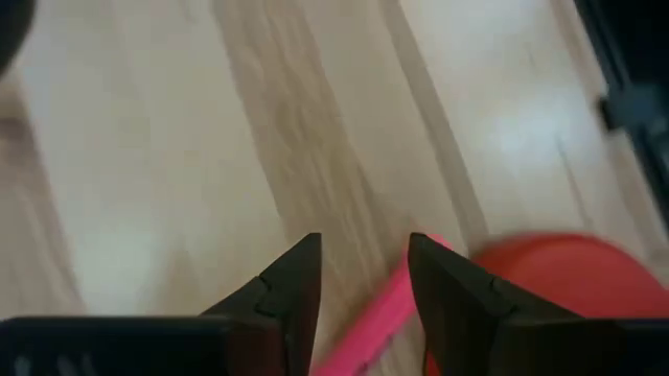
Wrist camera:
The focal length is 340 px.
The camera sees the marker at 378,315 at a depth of 0.159m.
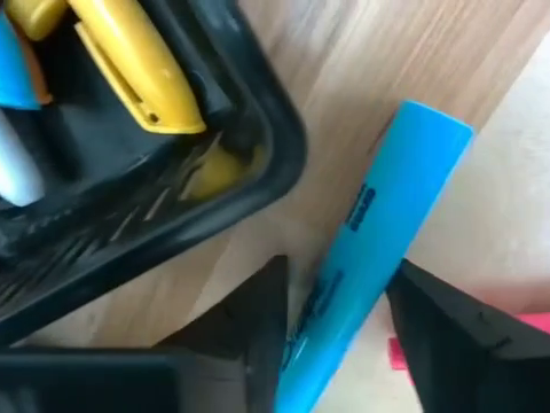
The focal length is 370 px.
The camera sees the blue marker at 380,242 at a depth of 0.081m.
